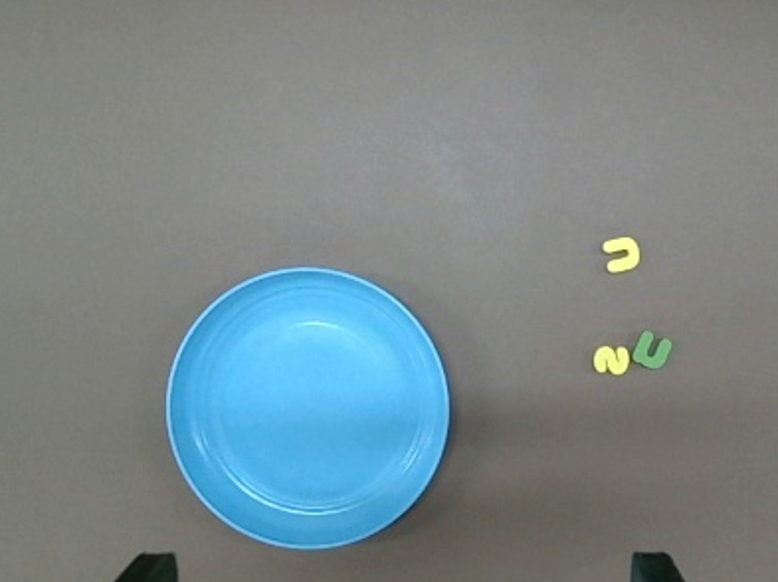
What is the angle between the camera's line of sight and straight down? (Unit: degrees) About 6 degrees
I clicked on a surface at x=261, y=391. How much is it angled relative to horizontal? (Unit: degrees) About 2 degrees
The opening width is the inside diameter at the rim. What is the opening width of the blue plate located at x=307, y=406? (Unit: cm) About 19 centimetres
